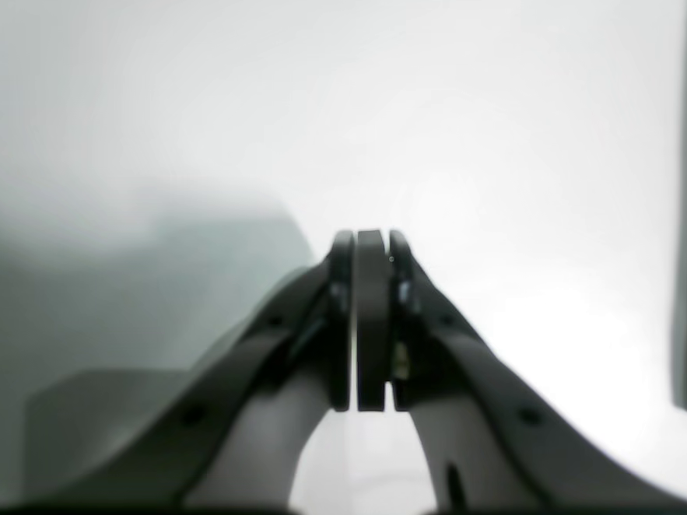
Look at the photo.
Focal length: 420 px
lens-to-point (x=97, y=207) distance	0.151 m
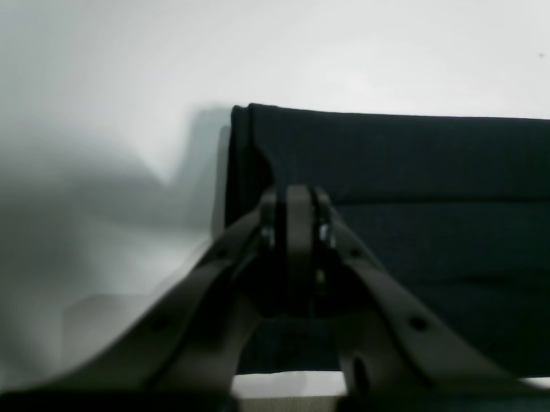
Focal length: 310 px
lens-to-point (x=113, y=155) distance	0.208 m
